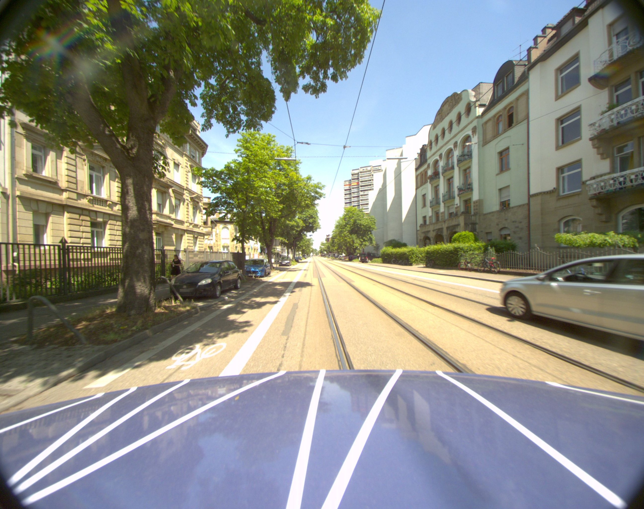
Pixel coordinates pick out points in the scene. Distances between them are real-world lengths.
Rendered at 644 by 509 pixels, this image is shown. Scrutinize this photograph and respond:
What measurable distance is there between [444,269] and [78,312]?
22.2 m

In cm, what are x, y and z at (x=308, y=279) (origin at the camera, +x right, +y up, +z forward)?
(-99, -153, 1539)

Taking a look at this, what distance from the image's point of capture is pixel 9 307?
641 centimetres

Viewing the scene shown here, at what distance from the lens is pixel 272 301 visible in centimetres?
853

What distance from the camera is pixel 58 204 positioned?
12796mm

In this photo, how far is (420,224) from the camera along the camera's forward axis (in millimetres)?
36817

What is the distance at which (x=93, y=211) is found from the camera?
578 inches

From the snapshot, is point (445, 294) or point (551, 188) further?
point (551, 188)

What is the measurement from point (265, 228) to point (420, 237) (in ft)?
72.0

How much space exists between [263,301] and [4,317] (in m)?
6.91

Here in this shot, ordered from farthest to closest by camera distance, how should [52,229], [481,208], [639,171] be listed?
[481,208] > [52,229] > [639,171]

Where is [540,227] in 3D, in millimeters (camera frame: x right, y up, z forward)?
(16485, 2279, 17157)

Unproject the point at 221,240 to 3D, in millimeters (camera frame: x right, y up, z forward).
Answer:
(-18102, 2927, 40030)

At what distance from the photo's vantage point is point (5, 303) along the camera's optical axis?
6.44 meters

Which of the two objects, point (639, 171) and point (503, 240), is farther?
point (503, 240)

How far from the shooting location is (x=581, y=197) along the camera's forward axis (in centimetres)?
1476

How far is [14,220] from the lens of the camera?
1101cm

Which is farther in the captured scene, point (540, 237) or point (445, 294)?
point (540, 237)

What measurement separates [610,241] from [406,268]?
14.4 metres

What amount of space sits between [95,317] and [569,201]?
25053 mm

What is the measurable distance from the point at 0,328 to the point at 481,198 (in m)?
30.5

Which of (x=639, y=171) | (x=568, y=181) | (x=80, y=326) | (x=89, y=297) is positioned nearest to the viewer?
(x=80, y=326)

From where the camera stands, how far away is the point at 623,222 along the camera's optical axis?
1296 centimetres
